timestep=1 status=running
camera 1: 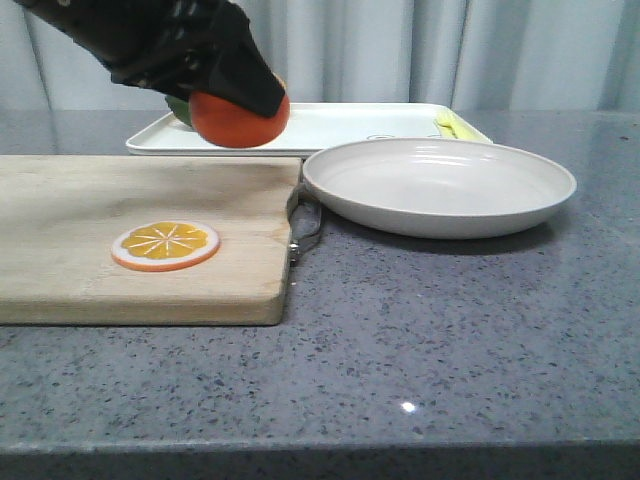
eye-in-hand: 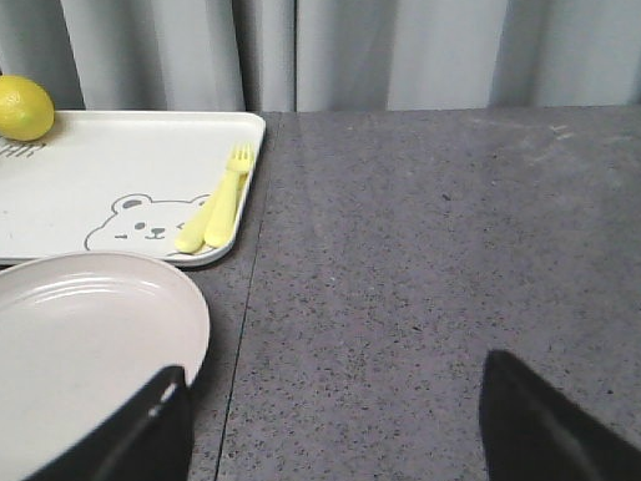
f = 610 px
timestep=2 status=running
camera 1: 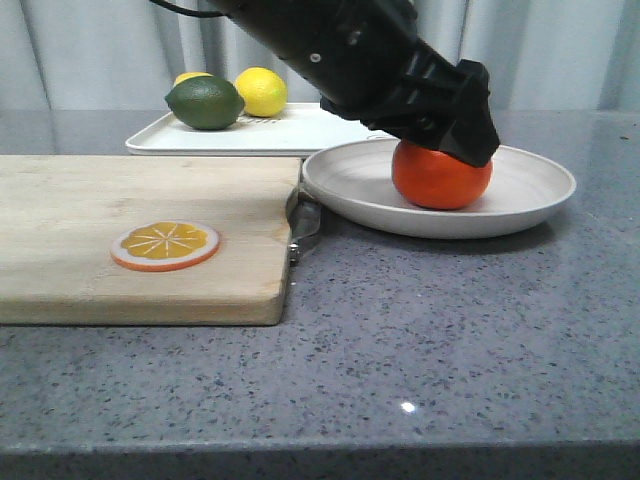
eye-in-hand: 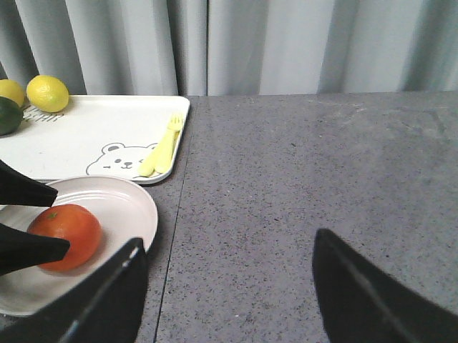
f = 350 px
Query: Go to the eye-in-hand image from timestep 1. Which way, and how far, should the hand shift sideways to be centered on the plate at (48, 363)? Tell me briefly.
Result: 0.194 meters left or so.
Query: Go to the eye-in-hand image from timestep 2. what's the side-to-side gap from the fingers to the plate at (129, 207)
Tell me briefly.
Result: 0.127 meters left, approximately.
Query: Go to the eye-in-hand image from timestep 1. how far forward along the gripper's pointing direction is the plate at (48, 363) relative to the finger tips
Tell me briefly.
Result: Around 0.258 meters forward.
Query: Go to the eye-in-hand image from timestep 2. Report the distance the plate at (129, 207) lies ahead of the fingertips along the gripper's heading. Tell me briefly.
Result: Around 0.298 meters forward.
